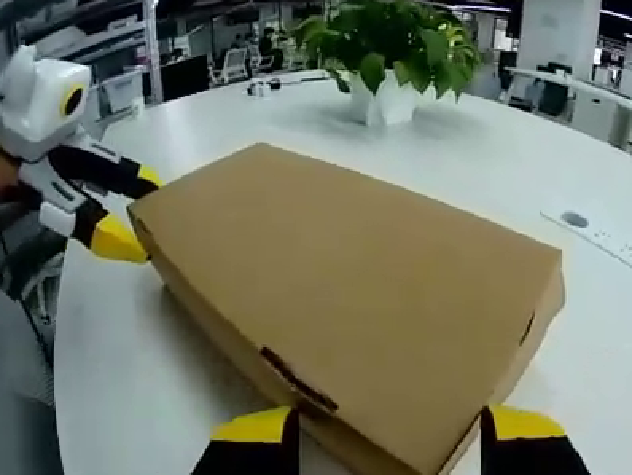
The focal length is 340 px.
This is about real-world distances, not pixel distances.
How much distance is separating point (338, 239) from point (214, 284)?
6.9cm

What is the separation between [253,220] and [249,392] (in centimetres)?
11.5

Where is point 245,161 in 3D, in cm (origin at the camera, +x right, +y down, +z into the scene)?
(-6.4, -6.8, 29.3)

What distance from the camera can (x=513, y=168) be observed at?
0.472m

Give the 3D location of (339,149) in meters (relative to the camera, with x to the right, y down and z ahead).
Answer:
(0.038, -0.154, 0.570)

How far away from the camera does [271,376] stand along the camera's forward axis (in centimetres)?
13.0

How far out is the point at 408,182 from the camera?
0.443 m

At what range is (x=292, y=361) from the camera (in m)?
0.120

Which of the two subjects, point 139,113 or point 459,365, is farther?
point 139,113

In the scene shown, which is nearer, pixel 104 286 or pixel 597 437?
pixel 597 437

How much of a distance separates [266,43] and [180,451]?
6.586m

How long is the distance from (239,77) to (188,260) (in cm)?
553.6

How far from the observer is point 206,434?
185mm

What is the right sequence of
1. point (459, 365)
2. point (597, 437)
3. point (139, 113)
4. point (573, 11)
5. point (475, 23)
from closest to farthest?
point (459, 365)
point (597, 437)
point (139, 113)
point (573, 11)
point (475, 23)

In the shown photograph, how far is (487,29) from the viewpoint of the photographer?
463.4 cm

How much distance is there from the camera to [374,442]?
0.291 ft

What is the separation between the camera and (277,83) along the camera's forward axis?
1204mm

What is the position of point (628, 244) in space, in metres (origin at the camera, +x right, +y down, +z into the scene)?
(0.383, 0.000, 0.284)

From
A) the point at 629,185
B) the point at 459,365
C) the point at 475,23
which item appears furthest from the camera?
the point at 475,23

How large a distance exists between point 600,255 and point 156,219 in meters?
0.439

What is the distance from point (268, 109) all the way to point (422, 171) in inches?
23.31

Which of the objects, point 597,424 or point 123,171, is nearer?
point 597,424

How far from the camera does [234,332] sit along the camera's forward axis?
141 millimetres
